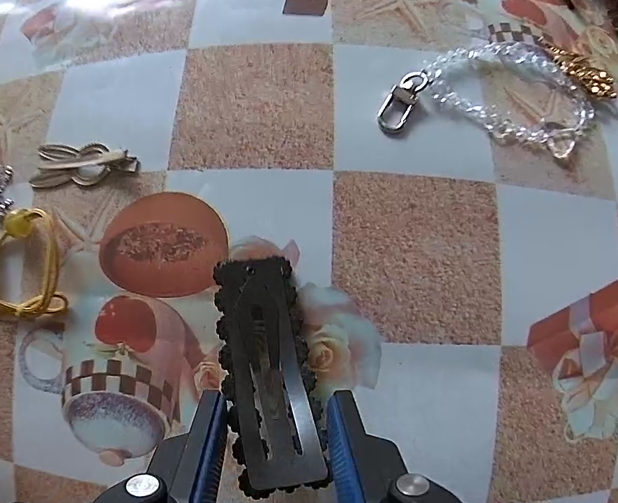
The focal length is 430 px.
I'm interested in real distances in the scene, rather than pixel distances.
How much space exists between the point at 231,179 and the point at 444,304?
0.306ft

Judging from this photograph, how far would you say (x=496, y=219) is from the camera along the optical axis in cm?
15.9

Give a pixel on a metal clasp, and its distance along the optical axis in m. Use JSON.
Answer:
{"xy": [495, 93], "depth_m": 0.172}

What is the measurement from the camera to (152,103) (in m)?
0.17

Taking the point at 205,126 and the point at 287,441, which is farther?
the point at 205,126

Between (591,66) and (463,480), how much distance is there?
209mm

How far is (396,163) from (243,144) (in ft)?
0.20

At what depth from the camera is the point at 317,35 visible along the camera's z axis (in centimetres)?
17.9

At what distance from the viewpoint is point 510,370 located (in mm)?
146

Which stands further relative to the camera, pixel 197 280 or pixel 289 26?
pixel 289 26

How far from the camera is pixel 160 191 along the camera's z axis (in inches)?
6.43

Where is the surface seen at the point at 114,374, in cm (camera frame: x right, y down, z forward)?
(-7.4, 4.6, 14.7)

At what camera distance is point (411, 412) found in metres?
0.14

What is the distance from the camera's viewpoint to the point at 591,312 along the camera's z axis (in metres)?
0.15

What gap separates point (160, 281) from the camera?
0.510ft

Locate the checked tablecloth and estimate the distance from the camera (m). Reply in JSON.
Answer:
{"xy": [418, 267], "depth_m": 0.155}

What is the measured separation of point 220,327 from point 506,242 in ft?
0.37

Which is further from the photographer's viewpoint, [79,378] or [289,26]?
[289,26]

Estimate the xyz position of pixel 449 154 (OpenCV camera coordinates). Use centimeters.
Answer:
(5.7, -4.0, 16.5)

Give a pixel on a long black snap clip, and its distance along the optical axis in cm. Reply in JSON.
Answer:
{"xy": [268, 372], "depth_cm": 11.9}
